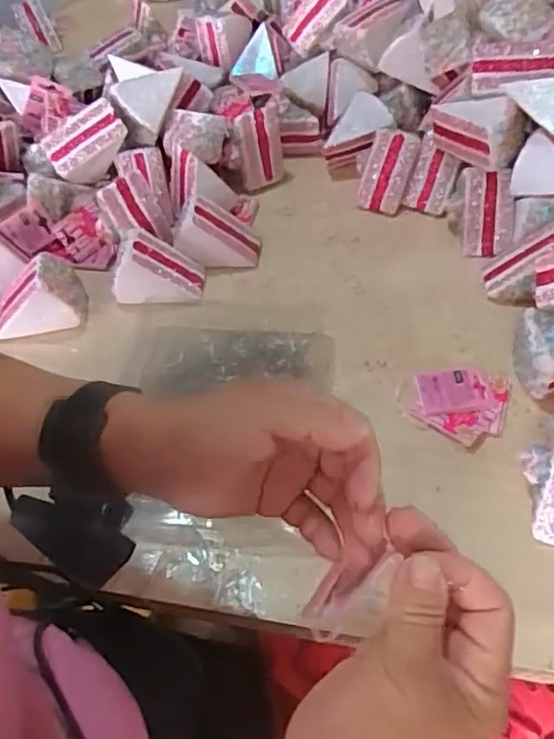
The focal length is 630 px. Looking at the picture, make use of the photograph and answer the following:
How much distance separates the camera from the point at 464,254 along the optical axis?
2.237 feet

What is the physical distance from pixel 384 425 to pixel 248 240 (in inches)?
10.38

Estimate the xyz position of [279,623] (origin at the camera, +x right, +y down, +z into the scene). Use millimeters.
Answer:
(2, 181, 462)

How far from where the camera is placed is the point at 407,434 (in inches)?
21.83

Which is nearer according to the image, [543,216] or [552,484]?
[552,484]

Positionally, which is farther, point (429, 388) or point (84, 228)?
point (84, 228)

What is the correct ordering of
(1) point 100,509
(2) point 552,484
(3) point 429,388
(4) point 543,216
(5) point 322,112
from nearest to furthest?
(1) point 100,509 < (2) point 552,484 < (3) point 429,388 < (4) point 543,216 < (5) point 322,112

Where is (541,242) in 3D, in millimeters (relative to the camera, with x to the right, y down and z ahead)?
(259, -125, 616)

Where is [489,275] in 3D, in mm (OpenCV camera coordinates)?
(220, -98, 653)

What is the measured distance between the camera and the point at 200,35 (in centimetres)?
86.2

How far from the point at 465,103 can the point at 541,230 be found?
0.17 m

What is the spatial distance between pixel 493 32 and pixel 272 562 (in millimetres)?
609

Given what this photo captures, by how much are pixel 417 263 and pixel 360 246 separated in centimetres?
6.8

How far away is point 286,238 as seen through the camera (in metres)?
0.72

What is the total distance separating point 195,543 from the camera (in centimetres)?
50.3

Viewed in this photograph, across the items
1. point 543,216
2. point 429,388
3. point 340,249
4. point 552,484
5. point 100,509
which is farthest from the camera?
point 340,249

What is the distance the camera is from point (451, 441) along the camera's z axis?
541 millimetres

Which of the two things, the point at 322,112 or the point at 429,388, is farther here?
the point at 322,112

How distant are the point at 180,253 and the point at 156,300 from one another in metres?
0.06

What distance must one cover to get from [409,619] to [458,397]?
1.041ft

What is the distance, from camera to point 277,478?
0.35 metres

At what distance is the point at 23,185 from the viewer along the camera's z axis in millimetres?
746

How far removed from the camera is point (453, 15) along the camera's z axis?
0.71 metres
